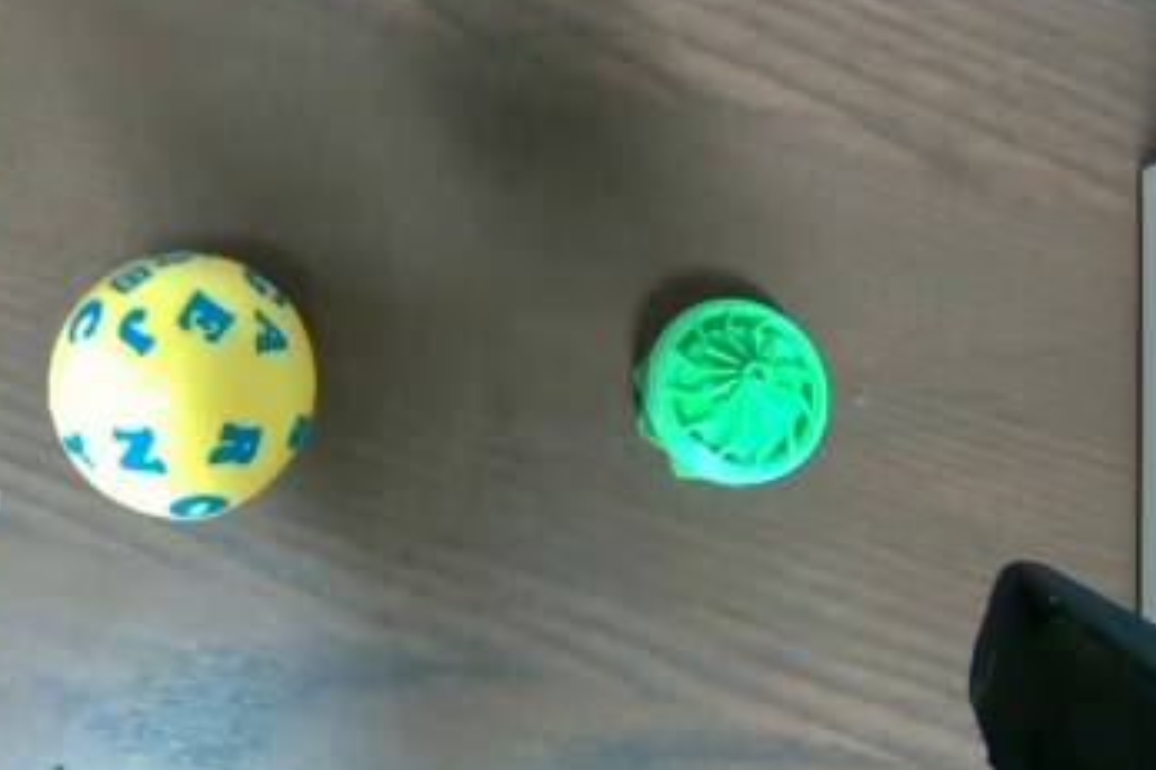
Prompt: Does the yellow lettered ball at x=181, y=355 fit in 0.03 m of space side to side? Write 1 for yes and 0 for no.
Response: 0

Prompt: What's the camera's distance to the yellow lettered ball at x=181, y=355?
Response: 0.248 m

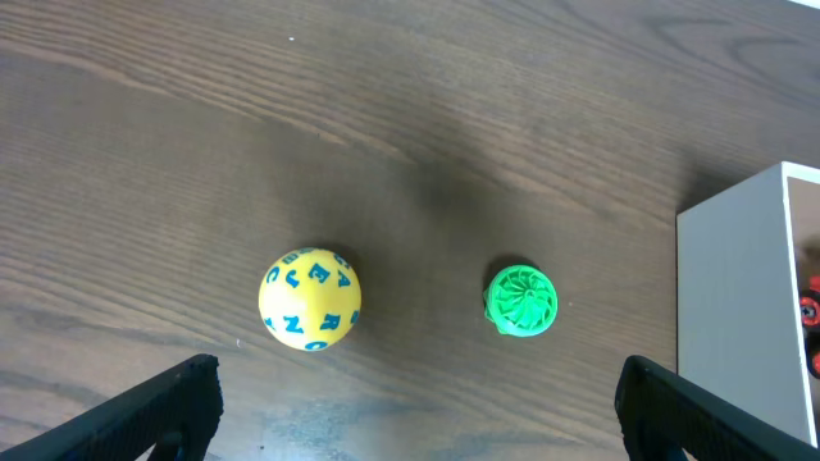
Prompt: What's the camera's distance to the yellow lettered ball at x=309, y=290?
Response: 0.248 m

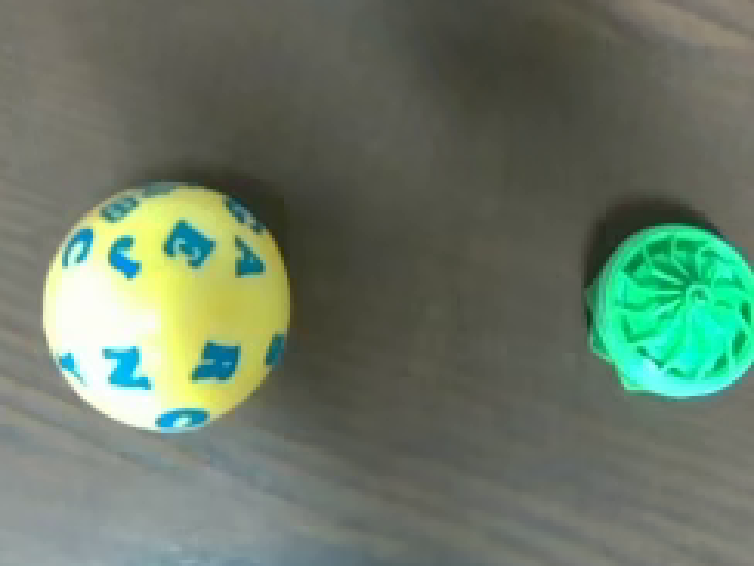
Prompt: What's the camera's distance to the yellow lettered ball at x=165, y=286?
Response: 0.248 m

